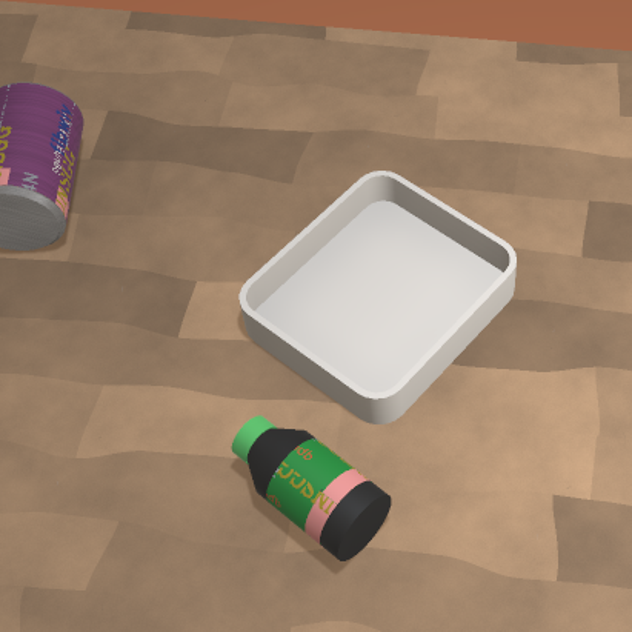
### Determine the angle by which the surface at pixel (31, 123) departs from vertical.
~69°.

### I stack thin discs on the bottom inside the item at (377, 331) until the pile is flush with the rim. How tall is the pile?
~3.0cm.

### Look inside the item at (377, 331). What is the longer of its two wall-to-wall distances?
~15.2cm.

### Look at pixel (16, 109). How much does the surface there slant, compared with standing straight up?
~90°.

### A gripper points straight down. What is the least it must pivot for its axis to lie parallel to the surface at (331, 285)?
~90°.

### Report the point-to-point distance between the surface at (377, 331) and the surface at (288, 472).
~14.8cm.

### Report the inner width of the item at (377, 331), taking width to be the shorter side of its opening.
~13.1cm.

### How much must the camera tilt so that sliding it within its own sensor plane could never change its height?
~35°.

